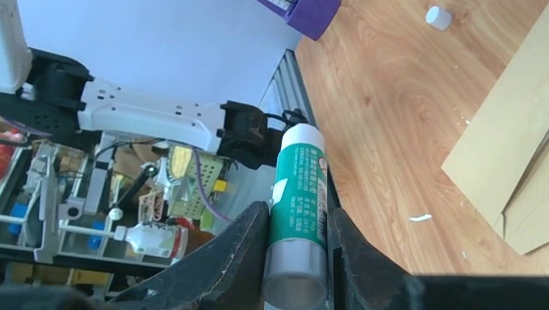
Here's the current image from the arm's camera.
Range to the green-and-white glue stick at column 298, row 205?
13.5 cm.
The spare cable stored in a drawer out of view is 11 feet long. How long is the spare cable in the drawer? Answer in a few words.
11 feet
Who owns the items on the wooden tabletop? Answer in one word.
Unknown
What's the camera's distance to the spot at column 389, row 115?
52.3 cm.
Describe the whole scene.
A dark gripper holds a green-and-white tube over a wood-grain tabletop, where there is some tan paper or card, a small white cap-like piece and a purple object. On the left, a white and black robot arm reaches in, with a cluttered area of equipment and cables behind it.
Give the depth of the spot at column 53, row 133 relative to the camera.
60.3 cm.
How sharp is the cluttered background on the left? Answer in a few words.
Somewhat soft and blurry
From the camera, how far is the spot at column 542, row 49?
33.6 cm.
